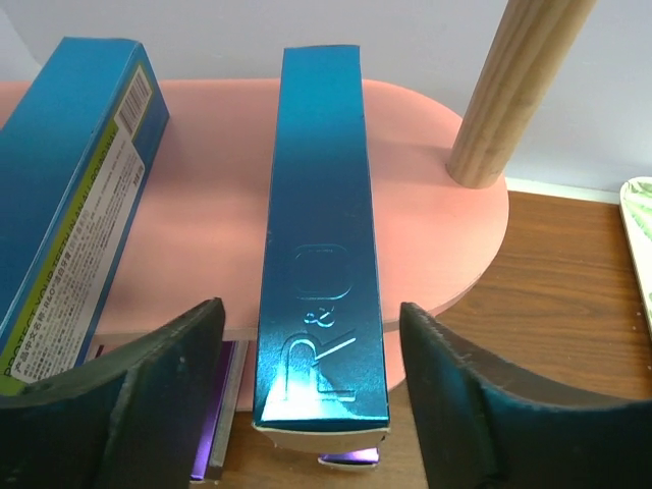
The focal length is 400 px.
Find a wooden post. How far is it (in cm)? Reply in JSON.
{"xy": [537, 30], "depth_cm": 14.9}
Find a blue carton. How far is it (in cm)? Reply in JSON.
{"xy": [79, 140], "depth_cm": 16.7}
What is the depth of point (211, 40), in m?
0.42
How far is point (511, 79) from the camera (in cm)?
16.7
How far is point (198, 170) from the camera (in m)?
0.22
